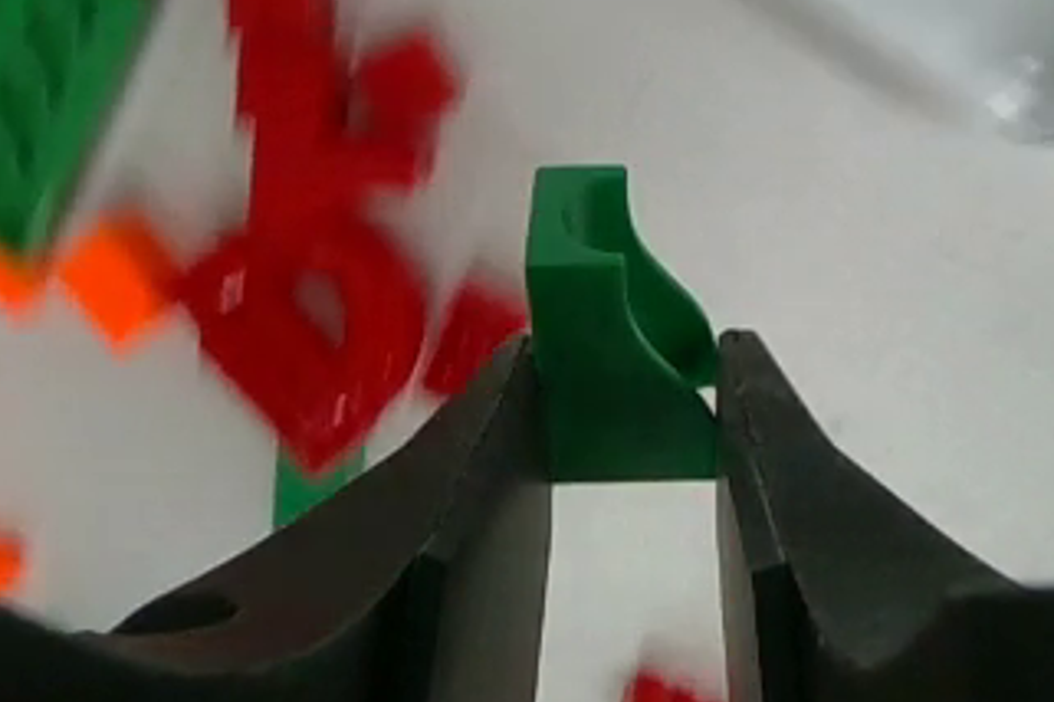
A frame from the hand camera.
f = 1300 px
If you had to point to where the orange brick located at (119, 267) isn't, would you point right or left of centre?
right
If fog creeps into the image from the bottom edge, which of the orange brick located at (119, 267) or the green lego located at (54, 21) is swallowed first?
the orange brick
